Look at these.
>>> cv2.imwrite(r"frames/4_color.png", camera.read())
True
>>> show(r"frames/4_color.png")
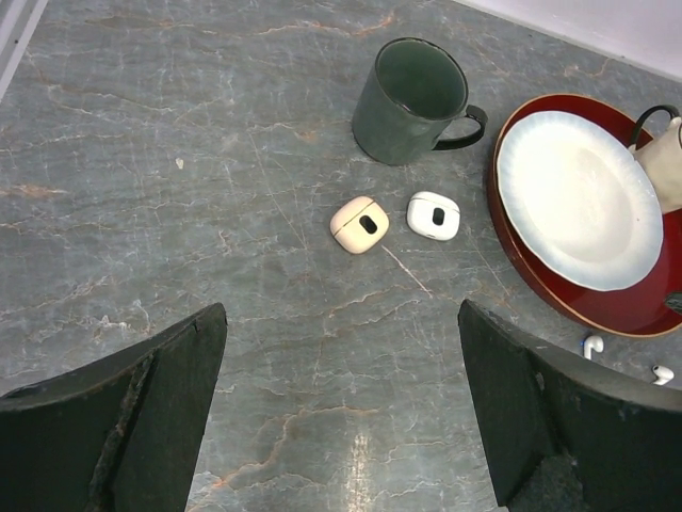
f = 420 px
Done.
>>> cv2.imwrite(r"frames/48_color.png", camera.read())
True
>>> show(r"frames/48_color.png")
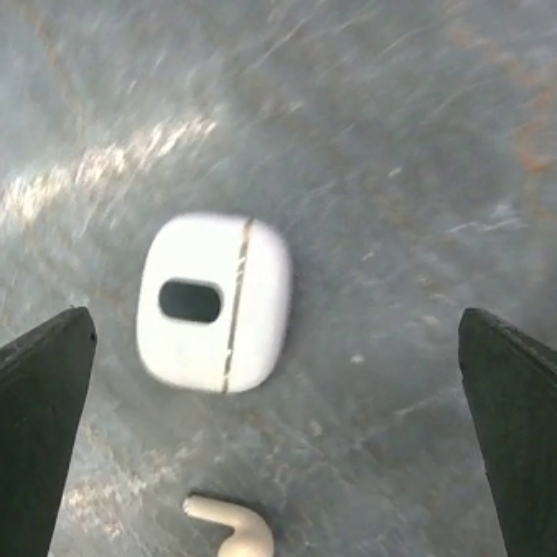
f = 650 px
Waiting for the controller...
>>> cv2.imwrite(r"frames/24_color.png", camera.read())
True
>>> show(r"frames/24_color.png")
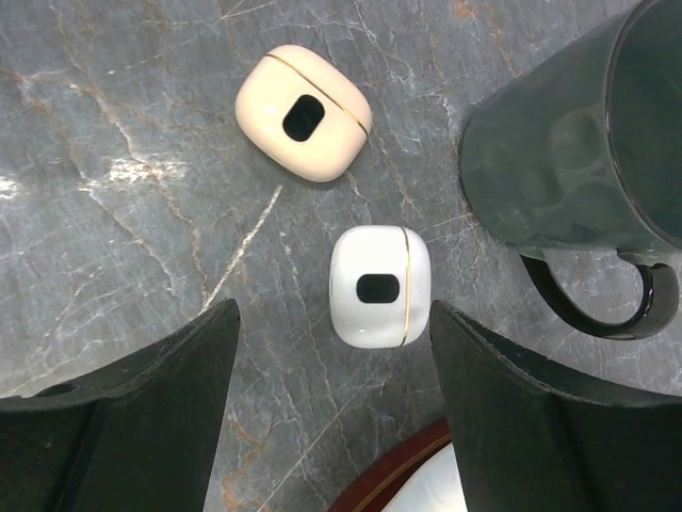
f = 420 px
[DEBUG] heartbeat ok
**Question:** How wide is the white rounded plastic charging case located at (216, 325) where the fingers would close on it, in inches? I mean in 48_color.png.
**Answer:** 1.8 in

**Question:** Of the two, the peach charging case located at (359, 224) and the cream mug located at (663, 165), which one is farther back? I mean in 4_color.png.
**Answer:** I'd go with the cream mug.

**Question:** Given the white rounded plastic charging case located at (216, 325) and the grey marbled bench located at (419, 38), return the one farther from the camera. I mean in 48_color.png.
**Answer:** The grey marbled bench is the more distant one.

